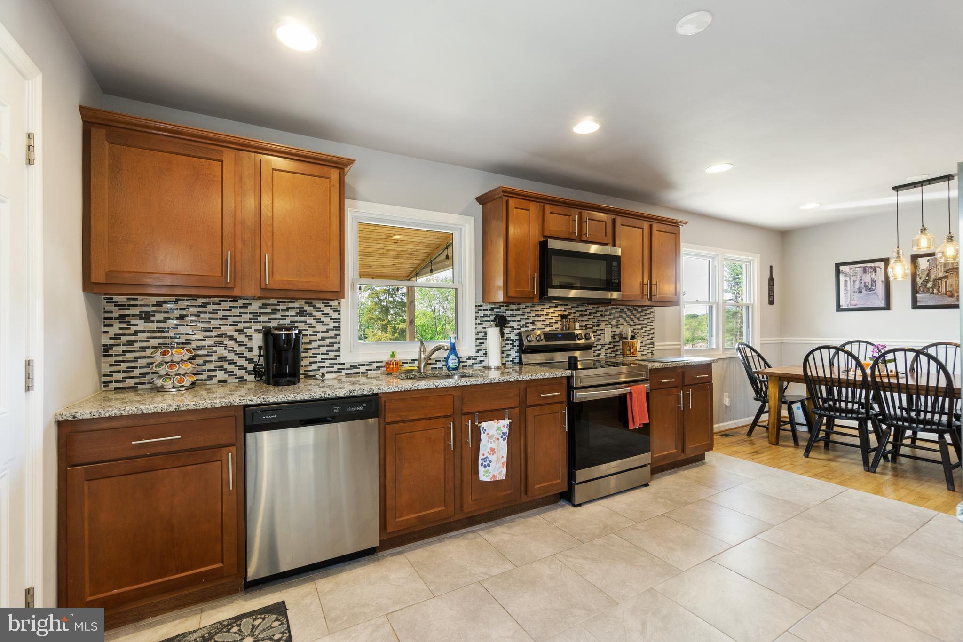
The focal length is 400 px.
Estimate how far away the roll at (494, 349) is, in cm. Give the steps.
Endpoints: (493, 326), (493, 368)
Actual size ≈ 30.5 cm
Size in the image = 368 - 326 = 42 px
Depth = focal length * actual size / size in the image = 400 * 30.5 / 42 = 290.5 cm
